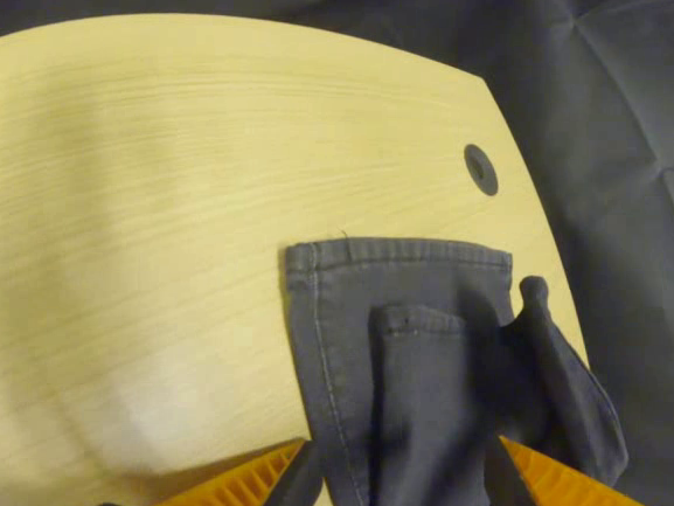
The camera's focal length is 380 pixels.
Query: What's the range from the camera to the cuffs located at (402, 254)?
Result: Around 0.228 m.
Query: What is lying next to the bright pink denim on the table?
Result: The denim is dark grey, not pink.
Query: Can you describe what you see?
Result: A dark grey denim garment lies partly folded on a pale wooden tabletop, with my orange-ridged gripper fingers at the bottom and dark fabric behind the table.
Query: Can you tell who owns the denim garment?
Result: No, I can't tell who owns it from what I see.
Query: What's the distance to the dark legs located at (414, 409) from the camera position?
Result: 0.185 m, roughly.
